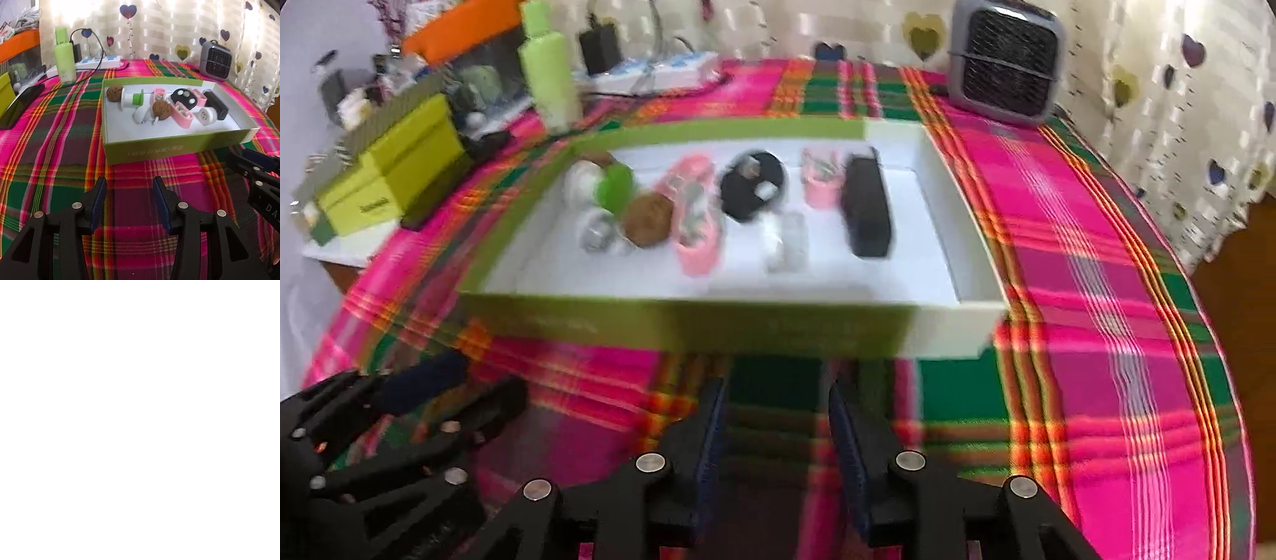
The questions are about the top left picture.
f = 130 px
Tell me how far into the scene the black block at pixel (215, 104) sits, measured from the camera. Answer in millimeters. 204
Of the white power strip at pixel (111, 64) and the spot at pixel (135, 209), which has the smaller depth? spot at pixel (135, 209)
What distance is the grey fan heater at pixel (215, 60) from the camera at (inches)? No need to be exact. 13
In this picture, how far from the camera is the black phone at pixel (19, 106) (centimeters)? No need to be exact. 20
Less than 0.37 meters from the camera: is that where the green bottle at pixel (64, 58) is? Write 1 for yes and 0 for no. 1
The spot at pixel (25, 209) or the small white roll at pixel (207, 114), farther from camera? small white roll at pixel (207, 114)
